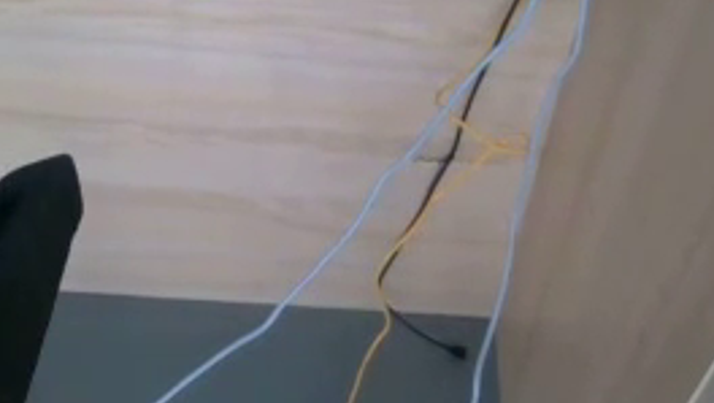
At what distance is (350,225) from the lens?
1065 millimetres

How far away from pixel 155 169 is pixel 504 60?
0.403 m

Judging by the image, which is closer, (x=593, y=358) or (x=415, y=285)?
(x=593, y=358)

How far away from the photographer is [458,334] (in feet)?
3.724

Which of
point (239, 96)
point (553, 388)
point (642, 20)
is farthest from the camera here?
point (239, 96)

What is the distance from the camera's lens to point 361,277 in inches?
44.19

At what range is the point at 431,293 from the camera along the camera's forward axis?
3.733 feet

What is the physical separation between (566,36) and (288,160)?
0.324 m

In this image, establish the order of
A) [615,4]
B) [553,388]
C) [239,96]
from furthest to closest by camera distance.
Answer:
1. [239,96]
2. [553,388]
3. [615,4]

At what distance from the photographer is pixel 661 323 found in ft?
1.998

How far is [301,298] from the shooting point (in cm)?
115.3

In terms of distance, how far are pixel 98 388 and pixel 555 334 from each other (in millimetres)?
546

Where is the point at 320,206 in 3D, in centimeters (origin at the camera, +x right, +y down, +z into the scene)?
(-4.1, 0.8, 104.7)

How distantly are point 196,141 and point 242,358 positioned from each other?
28.2 centimetres

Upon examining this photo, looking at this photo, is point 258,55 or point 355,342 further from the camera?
point 355,342

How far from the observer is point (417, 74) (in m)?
0.912

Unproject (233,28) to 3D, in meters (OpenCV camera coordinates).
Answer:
(-0.118, -0.164, 0.887)

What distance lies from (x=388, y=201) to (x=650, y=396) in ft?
1.519

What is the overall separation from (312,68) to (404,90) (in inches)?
3.73

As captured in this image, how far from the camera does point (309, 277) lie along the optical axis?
1.129 m

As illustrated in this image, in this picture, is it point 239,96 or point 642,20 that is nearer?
point 642,20

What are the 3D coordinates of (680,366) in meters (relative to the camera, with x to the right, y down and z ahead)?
(0.202, 0.104, 0.572)

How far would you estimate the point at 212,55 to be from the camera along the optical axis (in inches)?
35.92
